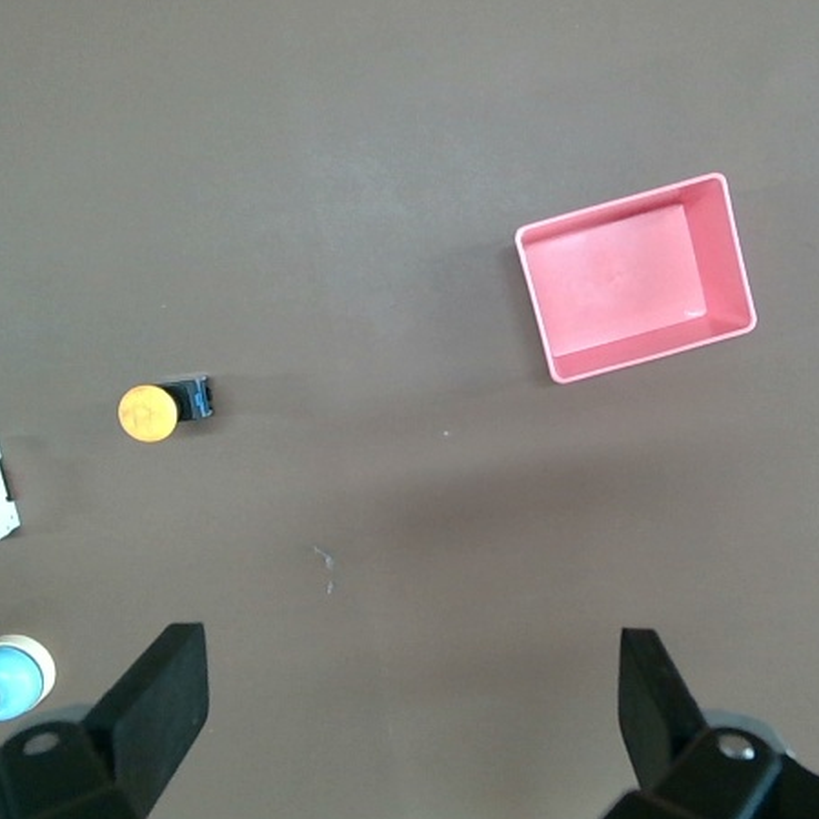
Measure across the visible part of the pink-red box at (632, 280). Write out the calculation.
True span ≈ 15.2 cm
Opposite edges: (533, 308), (740, 250)
Span in the image = √((740 - 533)² + (308 - 250)²) = 215 px
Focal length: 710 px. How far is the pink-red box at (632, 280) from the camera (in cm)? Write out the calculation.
Distance from the camera = focal length · true span / span in the image = 710 · 15.2 / 215 = 50.2 cm
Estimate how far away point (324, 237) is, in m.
0.532
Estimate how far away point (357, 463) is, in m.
0.555
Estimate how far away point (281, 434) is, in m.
0.552
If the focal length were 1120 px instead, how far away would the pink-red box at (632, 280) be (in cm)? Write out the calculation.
Distance from the camera = focal length · true span / span in the image = 1120 · 15.2 / 215 = 79.2 cm
